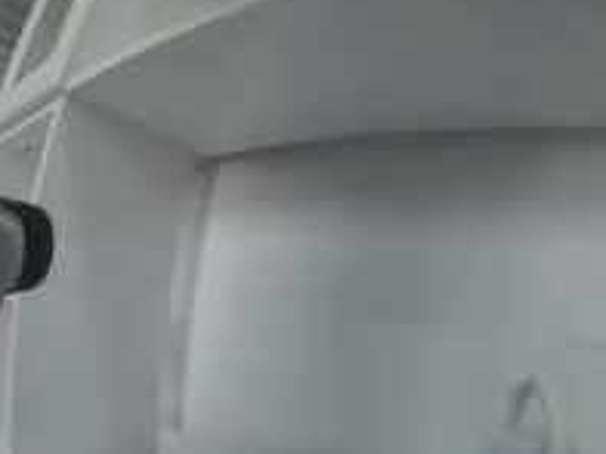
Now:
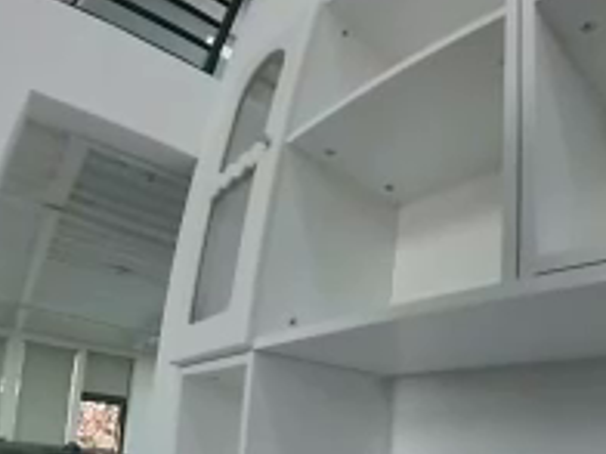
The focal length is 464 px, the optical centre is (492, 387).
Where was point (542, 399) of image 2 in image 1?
[357, 179]
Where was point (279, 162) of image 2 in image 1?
out of view
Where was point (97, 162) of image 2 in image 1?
out of view
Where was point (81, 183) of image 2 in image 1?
out of view
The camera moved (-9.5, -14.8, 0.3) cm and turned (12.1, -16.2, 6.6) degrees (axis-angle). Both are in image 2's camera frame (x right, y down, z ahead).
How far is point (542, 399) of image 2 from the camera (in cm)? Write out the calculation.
Same point in image 1: (357, 179)
Lens distortion: too large to triangulate
Depth by eye ≈ 63.0 cm
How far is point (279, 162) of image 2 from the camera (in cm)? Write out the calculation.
Same point in image 1: out of view, so can't triangulate
Depth by eye ≈ 61.4 cm
